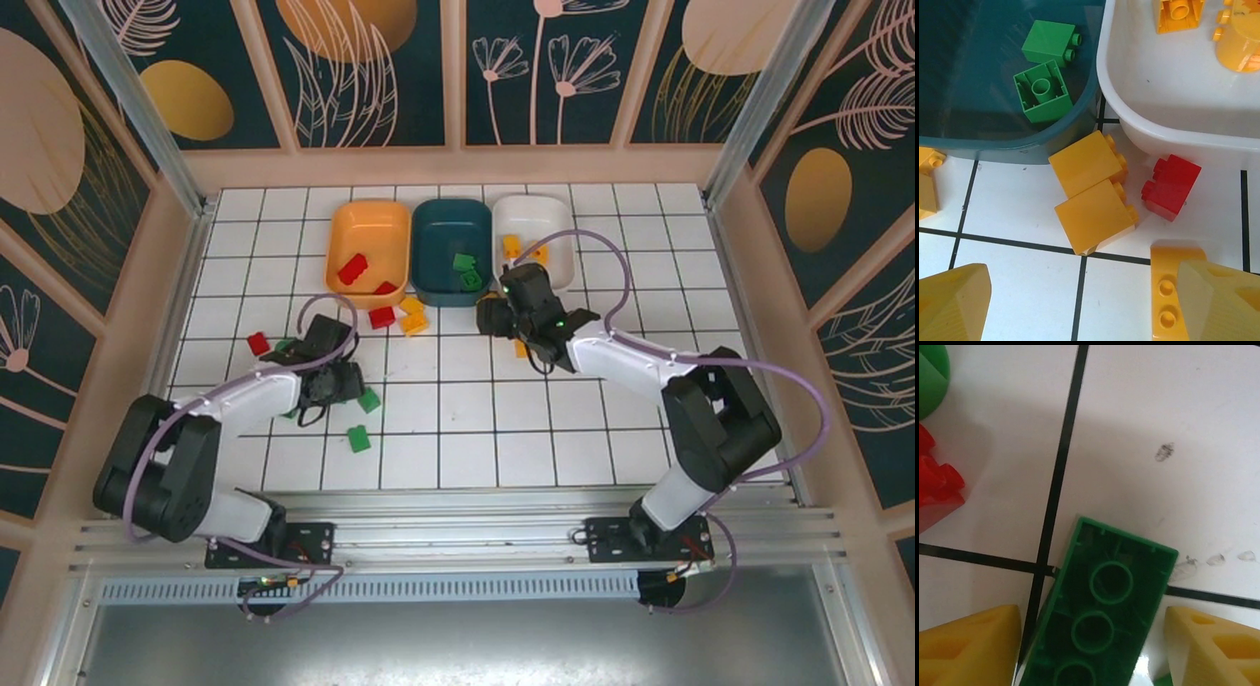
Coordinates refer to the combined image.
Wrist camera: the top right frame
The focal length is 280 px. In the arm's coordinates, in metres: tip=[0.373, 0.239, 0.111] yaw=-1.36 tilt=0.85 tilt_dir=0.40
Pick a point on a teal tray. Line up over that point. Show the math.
Teal tray: pixel (954, 85)
Spot straight below the gripper: (1114, 278)
Offset right in the image ≈ -0.133 m
Offset up in the image ≈ 0.168 m
Image right, in the arm's axes = (cos(yaw), sin(yaw)) = (cos(-1.36), sin(-1.36)) = (0.209, -0.978)
Image up, in the arm's axes = (-sin(yaw), cos(yaw)) = (0.978, 0.209)
Move = offset right × image right + offset up × image up = -0.133 × (0.209, -0.978) + 0.168 × (0.978, 0.209) = (0.137, 0.165) m
New position = tip + move = (0.373, 0.239) + (0.137, 0.165) = (0.510, 0.404) m
Length of the move = √(0.137² + 0.165²) = 0.214 m
Lined up already (within 0.02 m)? 0.214 ≥ 0.02, so no
